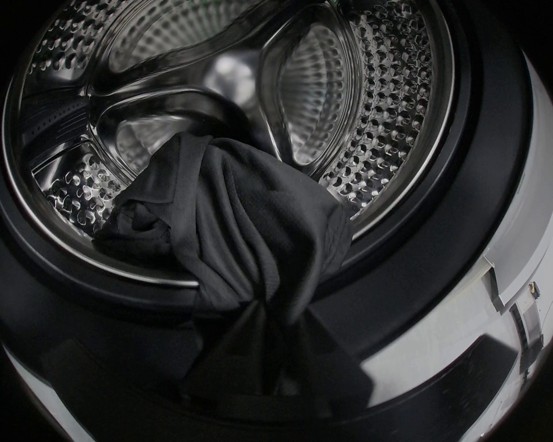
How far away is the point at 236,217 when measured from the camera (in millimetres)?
82

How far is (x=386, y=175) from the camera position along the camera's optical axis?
7.78 inches

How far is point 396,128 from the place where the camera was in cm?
17.4

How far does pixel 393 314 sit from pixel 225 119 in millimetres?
278

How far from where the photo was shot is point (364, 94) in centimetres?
20.9

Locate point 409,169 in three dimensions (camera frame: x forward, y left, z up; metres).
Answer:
(0.097, -0.114, 0.044)

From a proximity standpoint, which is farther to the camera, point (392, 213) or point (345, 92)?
point (345, 92)

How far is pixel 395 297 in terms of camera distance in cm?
7.3

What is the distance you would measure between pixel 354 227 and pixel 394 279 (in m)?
0.051

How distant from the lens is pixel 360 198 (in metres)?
0.228

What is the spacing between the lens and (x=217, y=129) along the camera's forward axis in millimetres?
201

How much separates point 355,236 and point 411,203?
0.176ft

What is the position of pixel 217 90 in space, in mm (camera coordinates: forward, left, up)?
(150, 77, 171)

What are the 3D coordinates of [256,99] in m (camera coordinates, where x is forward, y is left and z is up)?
(0.173, 0.027, 0.170)

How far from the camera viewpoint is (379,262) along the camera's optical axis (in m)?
0.095

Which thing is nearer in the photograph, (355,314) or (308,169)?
(355,314)

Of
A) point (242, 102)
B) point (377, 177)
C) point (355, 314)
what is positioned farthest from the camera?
point (377, 177)

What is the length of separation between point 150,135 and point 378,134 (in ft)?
1.261

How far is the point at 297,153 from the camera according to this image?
0.964 ft

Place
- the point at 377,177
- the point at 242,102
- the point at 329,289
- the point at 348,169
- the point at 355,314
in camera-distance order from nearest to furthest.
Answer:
the point at 355,314
the point at 329,289
the point at 242,102
the point at 377,177
the point at 348,169

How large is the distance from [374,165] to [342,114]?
0.491 feet

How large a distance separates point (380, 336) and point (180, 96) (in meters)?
0.314

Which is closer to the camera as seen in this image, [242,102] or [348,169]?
[242,102]
